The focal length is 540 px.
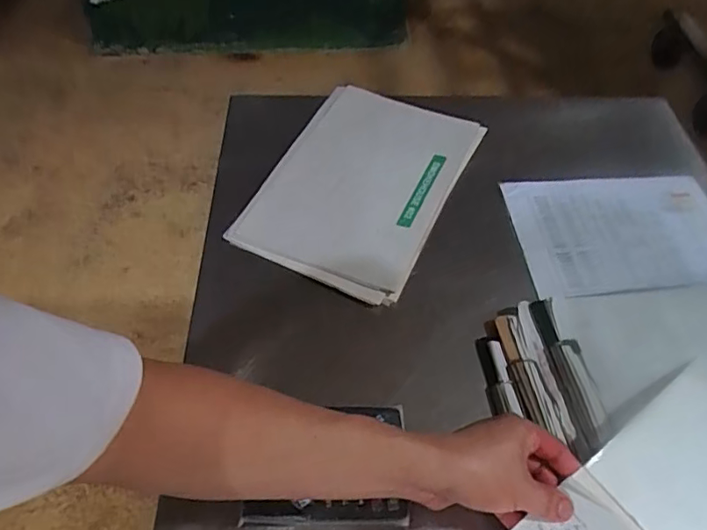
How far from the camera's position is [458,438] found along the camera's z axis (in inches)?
16.70

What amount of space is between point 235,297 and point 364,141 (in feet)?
1.024

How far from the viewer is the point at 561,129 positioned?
85.7 cm

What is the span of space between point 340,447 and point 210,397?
101 millimetres

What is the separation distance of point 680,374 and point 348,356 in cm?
33.9

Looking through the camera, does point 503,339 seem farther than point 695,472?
Yes

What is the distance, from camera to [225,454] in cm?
37.1

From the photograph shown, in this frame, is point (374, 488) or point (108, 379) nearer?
point (108, 379)

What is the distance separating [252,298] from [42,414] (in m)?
0.366

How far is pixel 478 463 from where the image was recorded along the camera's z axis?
409mm

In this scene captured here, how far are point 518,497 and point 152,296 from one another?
1.596 metres

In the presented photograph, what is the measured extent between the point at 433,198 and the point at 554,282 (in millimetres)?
193

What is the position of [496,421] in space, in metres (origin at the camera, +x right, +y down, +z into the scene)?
(0.118, 0.128, 0.446)

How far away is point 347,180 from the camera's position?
2.494 feet

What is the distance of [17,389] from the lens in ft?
0.835

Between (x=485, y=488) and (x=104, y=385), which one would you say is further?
(x=485, y=488)

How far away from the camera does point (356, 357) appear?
0.585 metres

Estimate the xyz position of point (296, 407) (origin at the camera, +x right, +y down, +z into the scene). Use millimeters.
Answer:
(-43, 106, 403)

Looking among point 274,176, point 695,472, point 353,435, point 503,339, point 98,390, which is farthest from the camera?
point 274,176

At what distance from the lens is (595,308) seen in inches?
24.60

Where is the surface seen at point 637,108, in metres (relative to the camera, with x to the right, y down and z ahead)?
(0.455, -0.251, 0.872)

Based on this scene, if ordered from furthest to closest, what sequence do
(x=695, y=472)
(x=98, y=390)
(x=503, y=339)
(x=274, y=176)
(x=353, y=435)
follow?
1. (x=274, y=176)
2. (x=503, y=339)
3. (x=695, y=472)
4. (x=353, y=435)
5. (x=98, y=390)

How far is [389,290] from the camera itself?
63.2cm
